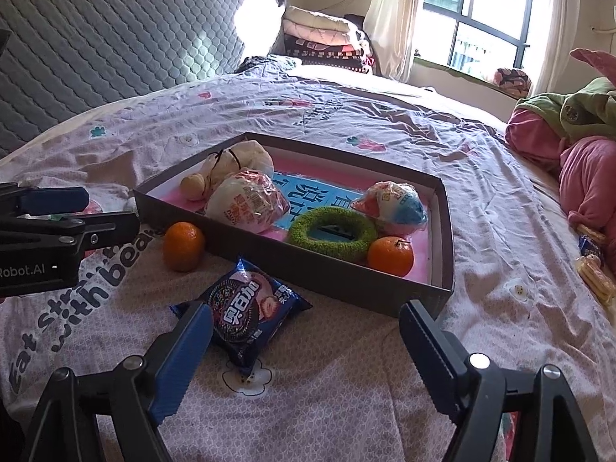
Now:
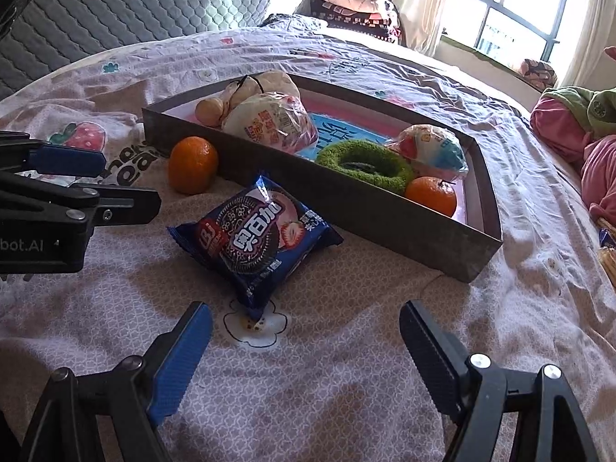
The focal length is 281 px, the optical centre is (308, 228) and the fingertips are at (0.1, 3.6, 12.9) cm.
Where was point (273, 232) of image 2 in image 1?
[254, 307]
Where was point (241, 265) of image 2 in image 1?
[231, 335]
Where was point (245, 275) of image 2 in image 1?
[235, 343]
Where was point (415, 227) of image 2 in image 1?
[373, 288]
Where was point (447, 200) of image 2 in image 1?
[403, 259]
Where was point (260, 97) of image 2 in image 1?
[234, 180]
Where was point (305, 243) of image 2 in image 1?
[280, 313]
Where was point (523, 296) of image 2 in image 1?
[489, 326]
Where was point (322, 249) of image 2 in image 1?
[297, 313]
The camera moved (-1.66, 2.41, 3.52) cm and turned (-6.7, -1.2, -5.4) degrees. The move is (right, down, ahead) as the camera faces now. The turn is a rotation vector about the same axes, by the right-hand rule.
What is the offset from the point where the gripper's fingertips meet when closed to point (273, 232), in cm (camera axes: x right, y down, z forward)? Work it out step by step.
Match in image 1: (254, 307)
Lens distortion: too large to triangulate
Estimated depth: about 14.1 cm
Right of the camera = (x - centre x) * depth / focal length = (273 - 308) * 14.1 / 281 = -1.8 cm
Down from the camera = (y - centre y) * depth / focal length = (232 - 228) * 14.1 / 281 = 0.2 cm
From the fingertips = (right, down, depth) - fingertips = (-1.8, 0.2, 14.1) - (0.1, 3.6, 12.9) = (-1.9, -3.4, 1.2) cm
Would the fingertips close on that exact spot? no
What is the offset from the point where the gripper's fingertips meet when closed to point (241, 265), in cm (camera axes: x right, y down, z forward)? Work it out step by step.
Match in image 1: (231, 335)
Lens distortion: too large to triangulate
Estimated depth: about 12.9 cm
Right of the camera = (x - centre x) * depth / focal length = (241 - 308) * 12.9 / 281 = -3.1 cm
Down from the camera = (y - centre y) * depth / focal length = (265 - 228) * 12.9 / 281 = 1.7 cm
From the fingertips = (right, down, depth) - fingertips = (-3.1, 1.7, 12.9) - (0.1, 3.6, 12.9) = (-3.2, -1.9, 0.0) cm
Would the fingertips close on that exact spot? no
